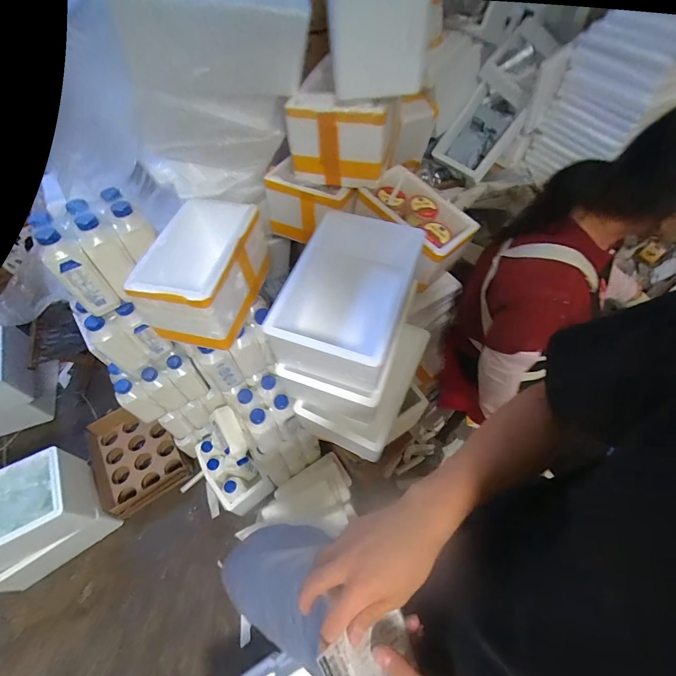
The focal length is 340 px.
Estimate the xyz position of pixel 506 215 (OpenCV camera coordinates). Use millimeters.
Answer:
(620, -452, 1246)

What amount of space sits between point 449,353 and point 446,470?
0.932 metres

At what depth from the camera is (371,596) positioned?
0.310 meters

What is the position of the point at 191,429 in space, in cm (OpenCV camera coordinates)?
(-52.5, 32.6, 120.7)

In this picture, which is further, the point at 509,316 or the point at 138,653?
the point at 138,653

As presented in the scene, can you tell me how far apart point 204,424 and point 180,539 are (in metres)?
0.417

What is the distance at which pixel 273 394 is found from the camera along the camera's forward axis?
3.025ft

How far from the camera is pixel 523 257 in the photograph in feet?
2.383

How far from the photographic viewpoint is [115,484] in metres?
1.264

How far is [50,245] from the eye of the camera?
0.661 metres

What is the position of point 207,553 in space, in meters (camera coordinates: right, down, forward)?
(-0.464, 0.767, 1.200)

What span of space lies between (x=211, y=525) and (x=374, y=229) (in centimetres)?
117.0

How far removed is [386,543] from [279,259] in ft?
3.408

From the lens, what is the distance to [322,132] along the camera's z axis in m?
0.750

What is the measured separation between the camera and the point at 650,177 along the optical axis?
23.46 inches

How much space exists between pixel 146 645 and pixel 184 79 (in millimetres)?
1573

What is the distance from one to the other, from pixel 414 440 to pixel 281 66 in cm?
128.4

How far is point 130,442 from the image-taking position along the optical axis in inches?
53.68

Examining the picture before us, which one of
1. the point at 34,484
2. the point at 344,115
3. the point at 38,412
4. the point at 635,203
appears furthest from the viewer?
the point at 38,412

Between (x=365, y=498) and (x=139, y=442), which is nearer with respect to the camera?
(x=365, y=498)

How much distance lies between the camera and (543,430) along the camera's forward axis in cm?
36.0

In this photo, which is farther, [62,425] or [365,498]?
[62,425]

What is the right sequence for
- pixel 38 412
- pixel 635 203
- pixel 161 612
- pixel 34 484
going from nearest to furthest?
pixel 635 203
pixel 34 484
pixel 161 612
pixel 38 412
